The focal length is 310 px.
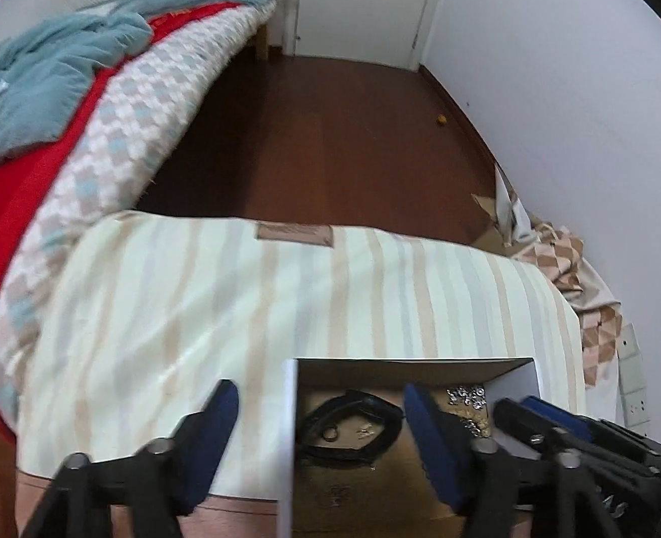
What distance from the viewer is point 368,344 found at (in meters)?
0.24

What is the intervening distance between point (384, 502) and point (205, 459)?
17.3cm

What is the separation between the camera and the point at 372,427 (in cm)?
20.7

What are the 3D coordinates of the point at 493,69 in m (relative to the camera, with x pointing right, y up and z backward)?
(0.737, 0.923, -1.042)

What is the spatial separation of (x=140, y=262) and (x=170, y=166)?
88.0 centimetres

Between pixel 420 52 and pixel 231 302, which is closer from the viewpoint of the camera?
pixel 231 302

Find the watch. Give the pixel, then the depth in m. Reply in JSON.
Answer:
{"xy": [347, 423], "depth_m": 0.206}

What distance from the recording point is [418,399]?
10.1cm

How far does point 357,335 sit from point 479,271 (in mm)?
157

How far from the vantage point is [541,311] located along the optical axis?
11.09 inches

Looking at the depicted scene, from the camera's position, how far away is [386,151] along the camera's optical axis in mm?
1156

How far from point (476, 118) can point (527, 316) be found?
1.36m

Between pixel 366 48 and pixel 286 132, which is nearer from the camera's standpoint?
pixel 286 132

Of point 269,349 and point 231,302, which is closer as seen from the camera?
point 269,349

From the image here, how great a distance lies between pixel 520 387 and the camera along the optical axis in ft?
0.62

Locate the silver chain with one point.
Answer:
[467, 395]

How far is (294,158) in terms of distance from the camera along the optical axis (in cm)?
105.1

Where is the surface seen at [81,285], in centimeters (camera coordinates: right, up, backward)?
(-23.8, -0.9, -22.5)

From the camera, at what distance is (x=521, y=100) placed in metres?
0.91
